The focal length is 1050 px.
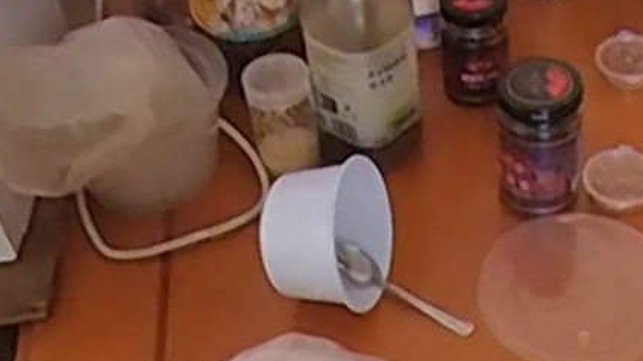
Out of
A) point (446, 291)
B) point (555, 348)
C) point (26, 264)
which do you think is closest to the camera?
point (555, 348)

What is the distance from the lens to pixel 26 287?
822 millimetres

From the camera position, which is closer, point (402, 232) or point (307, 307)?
point (307, 307)

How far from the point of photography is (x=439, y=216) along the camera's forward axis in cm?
96.8

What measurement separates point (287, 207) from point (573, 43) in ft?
1.371

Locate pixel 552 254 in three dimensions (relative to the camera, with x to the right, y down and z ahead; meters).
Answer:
(0.176, 0.056, 0.787)

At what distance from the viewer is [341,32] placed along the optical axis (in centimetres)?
80.2

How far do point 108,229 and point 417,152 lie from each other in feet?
0.941

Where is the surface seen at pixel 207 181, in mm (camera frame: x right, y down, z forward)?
(-96, 1, 890)

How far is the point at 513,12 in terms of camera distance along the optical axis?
3.368ft

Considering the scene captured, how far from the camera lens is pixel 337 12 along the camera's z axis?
2.595 ft

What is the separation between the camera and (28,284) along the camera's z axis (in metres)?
0.821

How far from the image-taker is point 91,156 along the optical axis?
2.447ft

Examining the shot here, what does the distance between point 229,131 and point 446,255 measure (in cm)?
23.9

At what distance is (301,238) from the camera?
2.381 feet

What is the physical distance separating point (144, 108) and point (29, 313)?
19.3 centimetres

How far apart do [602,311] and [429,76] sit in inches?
11.30

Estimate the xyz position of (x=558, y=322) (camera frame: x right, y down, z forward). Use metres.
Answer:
(0.174, 0.104, 0.757)

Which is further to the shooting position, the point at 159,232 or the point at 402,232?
the point at 402,232

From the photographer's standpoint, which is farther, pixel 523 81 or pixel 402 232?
pixel 402 232

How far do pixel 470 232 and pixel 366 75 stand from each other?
22.6 centimetres

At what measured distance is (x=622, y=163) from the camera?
82.8 centimetres

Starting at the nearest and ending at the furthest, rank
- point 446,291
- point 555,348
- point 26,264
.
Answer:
point 555,348, point 26,264, point 446,291
